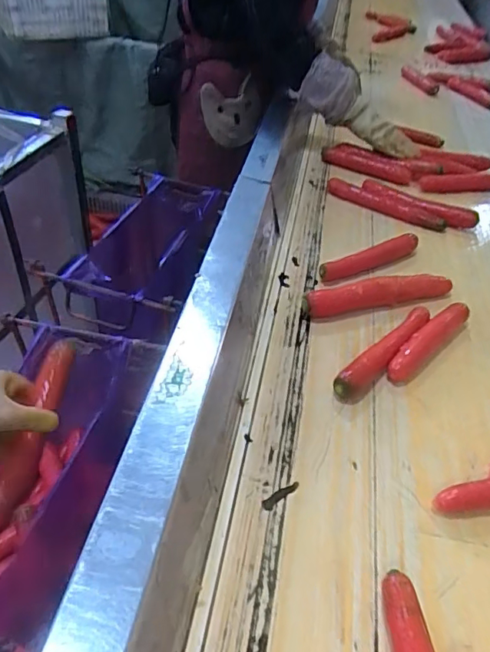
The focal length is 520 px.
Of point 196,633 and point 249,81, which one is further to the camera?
point 249,81

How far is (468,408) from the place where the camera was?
665 mm

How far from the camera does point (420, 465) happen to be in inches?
23.61

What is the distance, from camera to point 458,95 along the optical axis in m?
1.729

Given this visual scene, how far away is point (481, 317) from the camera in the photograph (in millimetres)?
817

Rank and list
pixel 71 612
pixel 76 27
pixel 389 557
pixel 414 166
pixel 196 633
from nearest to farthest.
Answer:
pixel 71 612 < pixel 196 633 < pixel 389 557 < pixel 414 166 < pixel 76 27

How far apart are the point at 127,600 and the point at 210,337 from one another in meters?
0.278

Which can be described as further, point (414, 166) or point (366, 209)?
point (414, 166)

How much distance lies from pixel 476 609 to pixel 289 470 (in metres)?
0.216

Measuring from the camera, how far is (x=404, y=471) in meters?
0.592

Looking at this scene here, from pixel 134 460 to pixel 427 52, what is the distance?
2295mm

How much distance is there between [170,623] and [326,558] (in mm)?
171

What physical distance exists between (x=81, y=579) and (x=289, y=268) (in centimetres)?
61.4

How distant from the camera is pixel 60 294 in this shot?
1270 millimetres

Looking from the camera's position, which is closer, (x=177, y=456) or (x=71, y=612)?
(x=71, y=612)

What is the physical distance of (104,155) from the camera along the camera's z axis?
2.160 m

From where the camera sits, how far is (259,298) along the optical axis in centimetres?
75.1

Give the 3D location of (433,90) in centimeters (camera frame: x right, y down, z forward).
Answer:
(62.8, -78.6, 172.7)

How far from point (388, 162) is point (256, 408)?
0.770m

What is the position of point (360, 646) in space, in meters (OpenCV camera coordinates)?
(0.100, 0.278, 0.449)

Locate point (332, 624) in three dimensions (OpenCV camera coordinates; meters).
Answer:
(0.078, 0.265, 0.460)

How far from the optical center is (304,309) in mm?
787

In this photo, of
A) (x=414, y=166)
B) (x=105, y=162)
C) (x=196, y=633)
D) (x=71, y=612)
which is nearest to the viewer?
(x=71, y=612)
